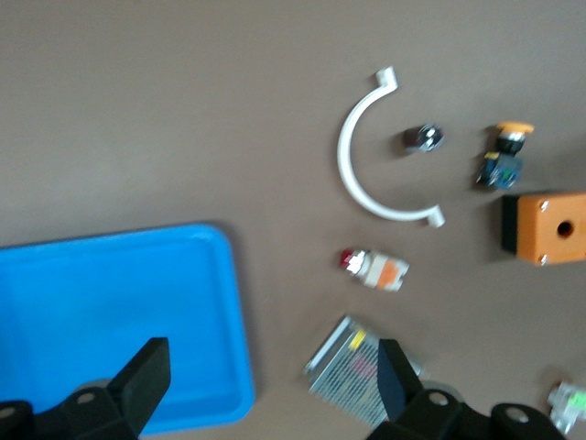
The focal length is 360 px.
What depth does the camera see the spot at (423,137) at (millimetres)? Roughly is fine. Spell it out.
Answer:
Three hundred eighty-seven millimetres
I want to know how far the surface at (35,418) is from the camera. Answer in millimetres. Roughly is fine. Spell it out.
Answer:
One hundred two millimetres
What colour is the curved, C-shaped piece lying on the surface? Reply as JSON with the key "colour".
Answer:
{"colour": "white"}
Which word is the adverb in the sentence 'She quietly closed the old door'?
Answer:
Quietly
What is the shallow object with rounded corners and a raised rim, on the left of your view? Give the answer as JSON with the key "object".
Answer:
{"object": "tray"}
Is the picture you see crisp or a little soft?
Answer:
A little soft
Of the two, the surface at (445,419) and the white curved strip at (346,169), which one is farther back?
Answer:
The white curved strip at (346,169)
